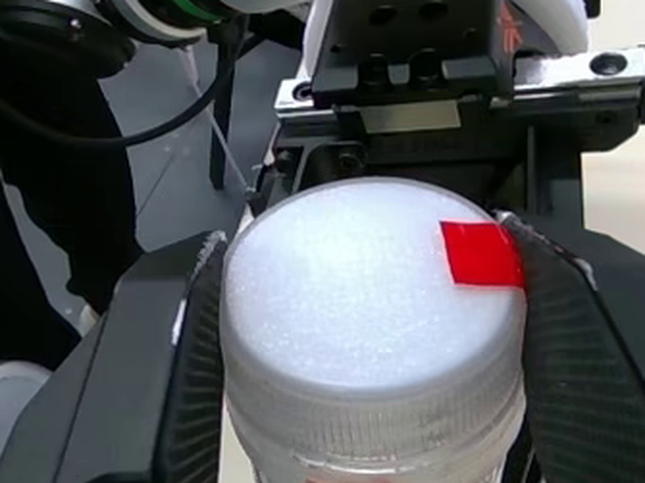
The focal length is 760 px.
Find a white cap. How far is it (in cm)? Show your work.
Position in the image: (372, 314)
Edge pixels: (222, 325), (522, 325)
Span in pixels = 522 - 222 = 300 px
Real span ≈ 3.5 cm
Distance from the camera = focal length × real span / span in pixels = 760 × 3.5 / 300 = 8.9 cm
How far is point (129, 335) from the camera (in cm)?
7.2
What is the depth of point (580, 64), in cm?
14.4
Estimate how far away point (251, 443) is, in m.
0.09
